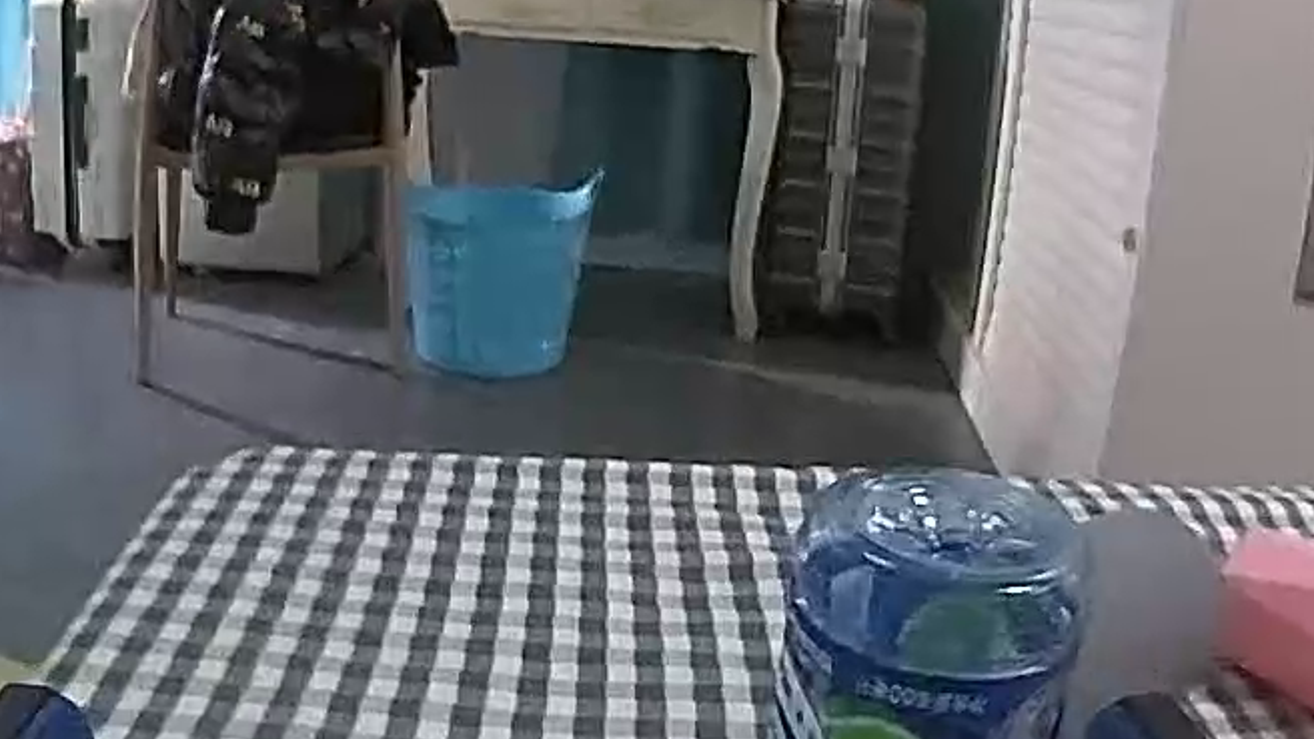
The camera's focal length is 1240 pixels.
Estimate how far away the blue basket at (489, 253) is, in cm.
222.9
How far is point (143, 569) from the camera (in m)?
0.440
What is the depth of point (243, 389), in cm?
210.5
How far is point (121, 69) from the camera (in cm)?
254.7
